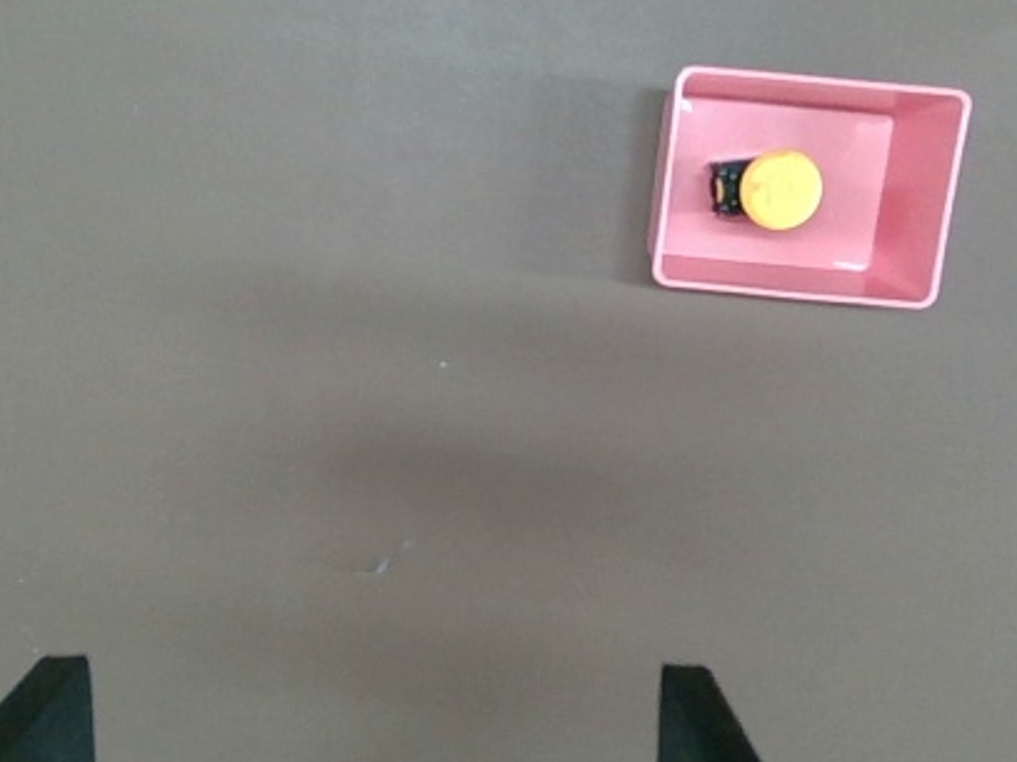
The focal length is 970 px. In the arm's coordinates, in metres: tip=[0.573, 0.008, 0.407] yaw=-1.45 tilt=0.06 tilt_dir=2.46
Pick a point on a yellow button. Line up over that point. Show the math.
Yellow button: at (778, 181)
Where the gripper would land: (455, 326)
Error right in the picture ≈ 0.159 m
Error up in the picture ≈ 0.082 m
Picture right, in the arm's axes = (cos(yaw), sin(yaw)) = (cos(-1.45), sin(-1.45)) = (0.121, -0.993)
Picture up, in the arm's axes = (-sin(yaw), cos(yaw)) = (0.993, 0.121)
Move = error right × picture right + error up × picture up = 0.159 × (0.121, -0.993) + 0.082 × (0.993, 0.121) = (0.101, -0.148) m
New position = tip + move = (0.573, 0.008) + (0.101, -0.148) = (0.674, -0.140) m
Distance to move = √(0.101² + (-0.148)²) = 0.179 m
Lined up before the move (within 0.02 m)? 0.179 ≥ 0.02, so no
